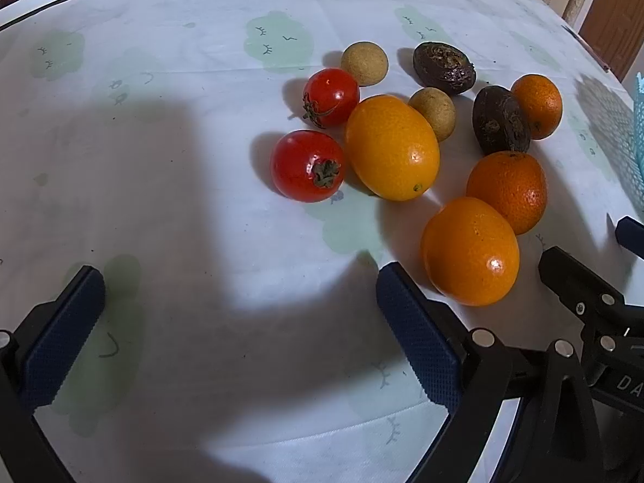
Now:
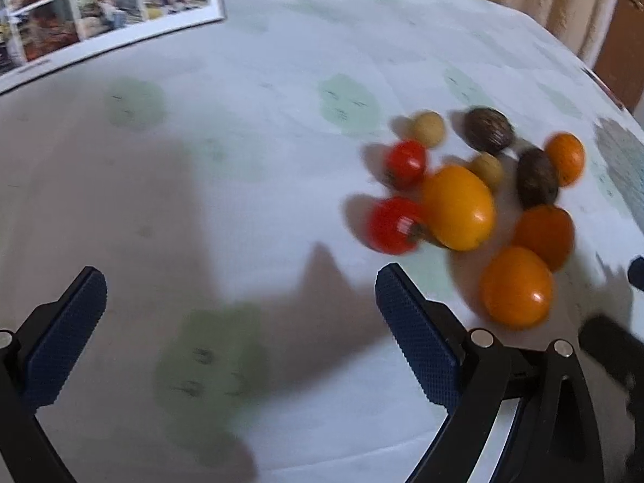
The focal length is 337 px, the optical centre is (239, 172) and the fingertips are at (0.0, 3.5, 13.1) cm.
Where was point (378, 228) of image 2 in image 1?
[284, 167]
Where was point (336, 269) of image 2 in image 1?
[233, 218]
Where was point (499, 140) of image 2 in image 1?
[453, 77]
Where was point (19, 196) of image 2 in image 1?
out of view
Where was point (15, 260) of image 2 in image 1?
out of view
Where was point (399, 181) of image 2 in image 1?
[318, 115]
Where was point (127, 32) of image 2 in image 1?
out of view
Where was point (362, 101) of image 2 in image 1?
[294, 36]
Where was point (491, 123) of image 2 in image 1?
[445, 59]
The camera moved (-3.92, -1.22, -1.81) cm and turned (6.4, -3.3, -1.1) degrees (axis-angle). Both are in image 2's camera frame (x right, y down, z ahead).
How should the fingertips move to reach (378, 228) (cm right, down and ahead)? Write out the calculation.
Match in image 1: (284, 167)
Lens distortion: too large to triangulate
Estimated depth ≈ 13.7 cm
Right of the camera ≈ 6.1 cm
Down from the camera ≈ 2.4 cm
From the fingertips = (right, down, depth) - fingertips = (6.1, 2.4, 13.7) - (0.0, 3.5, 13.1) = (6.1, -1.1, 0.6) cm
Is that point where the fingertips would close? no
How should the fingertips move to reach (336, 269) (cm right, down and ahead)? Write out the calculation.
Match in image 1: (233, 218)
Lens distortion: small
Without the rotation = (233, 218) rotated by (-6.4, 3.3, 1.1) degrees = (251, 257)
Disparity in x = 251 - 336 = -85 px
Pixels from centre = 251 - 239 = 12 px
Depth = (focal length * move right - pixels from centre * move ahead) / disparity = (337 * (-3.92) - 12 * (-1.81)) / (-85) = (-1321.04 - (-21.72)) / (-85) = -1299.32 / (-85) = 15.3 cm
Right of the camera ≈ 4.7 cm
Down from the camera ≈ 4.7 cm
From the fingertips = (right, down, depth) - fingertips = (4.7, 4.7, 15.3) - (0.0, 3.5, 13.1) = (4.7, 1.2, 2.2) cm
Is that point where the fingertips would close? no
